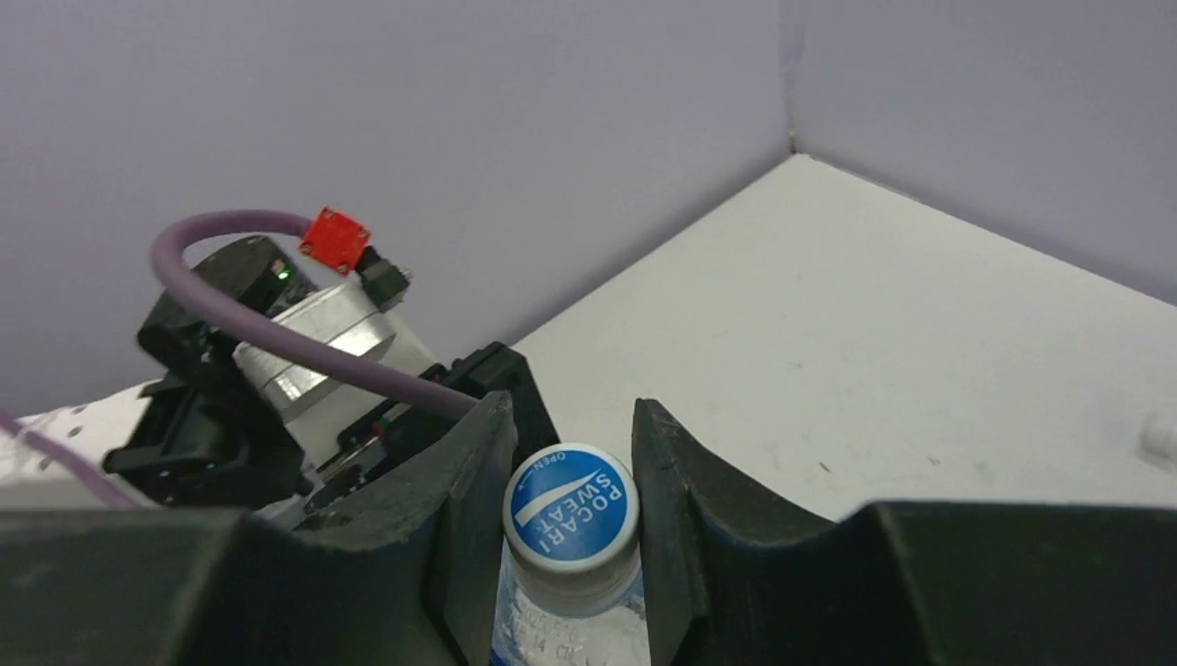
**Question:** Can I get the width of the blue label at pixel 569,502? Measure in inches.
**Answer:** 0.9 inches, roughly.

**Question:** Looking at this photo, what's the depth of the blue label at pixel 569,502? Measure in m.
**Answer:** Close to 0.125 meters.

